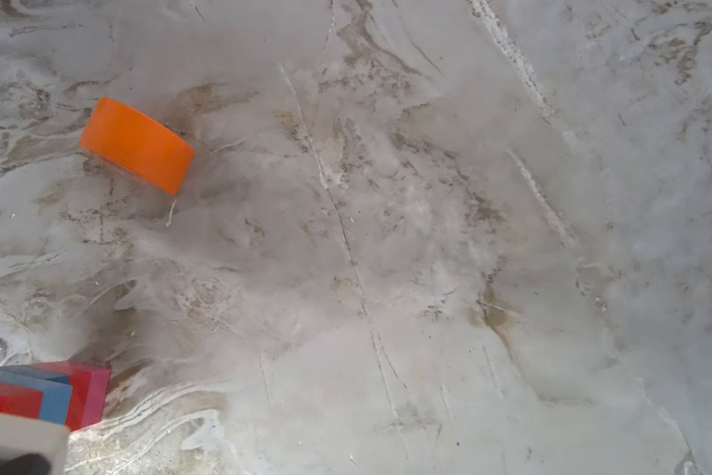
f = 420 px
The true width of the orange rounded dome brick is 3.1 cm.
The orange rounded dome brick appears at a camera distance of 24.9 cm.
